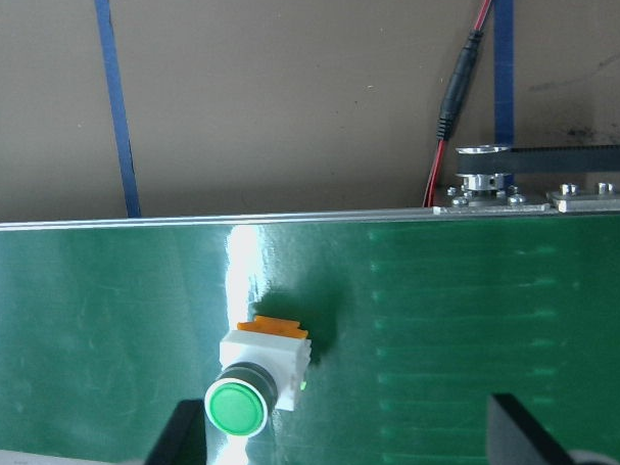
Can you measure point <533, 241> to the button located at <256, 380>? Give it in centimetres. About 13.9 cm.
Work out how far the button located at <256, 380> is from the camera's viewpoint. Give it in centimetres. About 21.4 cm.
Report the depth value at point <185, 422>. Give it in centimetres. About 12.9 cm.
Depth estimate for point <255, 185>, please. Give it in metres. About 0.307 m.
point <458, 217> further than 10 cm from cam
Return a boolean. True
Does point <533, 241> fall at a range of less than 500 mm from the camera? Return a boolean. True
